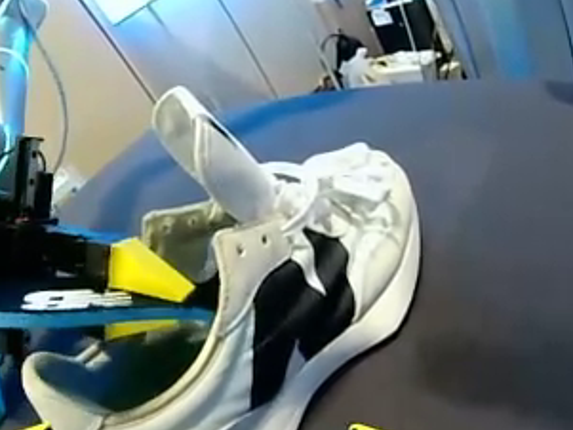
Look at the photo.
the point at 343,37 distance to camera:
2.668 m
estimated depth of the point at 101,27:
1.922 m
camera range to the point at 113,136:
2.108 m
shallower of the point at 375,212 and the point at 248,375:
the point at 248,375
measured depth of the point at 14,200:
0.174 m
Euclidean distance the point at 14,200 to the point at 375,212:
0.203 m
